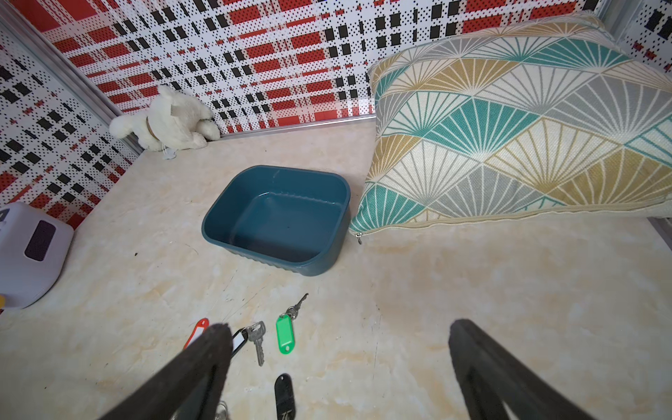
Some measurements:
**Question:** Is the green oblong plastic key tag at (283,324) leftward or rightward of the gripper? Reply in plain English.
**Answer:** The side of the gripper that the green oblong plastic key tag at (283,324) is on is the left.

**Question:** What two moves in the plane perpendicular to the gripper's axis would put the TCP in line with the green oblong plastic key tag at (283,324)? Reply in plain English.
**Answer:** In the gripper's frame, pointing the fingers straight at the green oblong plastic key tag at (283,324) calls for a shift of 8.1 cm to the left and 20.4 cm down.

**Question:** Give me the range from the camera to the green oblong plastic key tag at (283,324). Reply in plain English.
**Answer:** Looking through the camera, the green oblong plastic key tag at (283,324) is about 33.7 cm away.

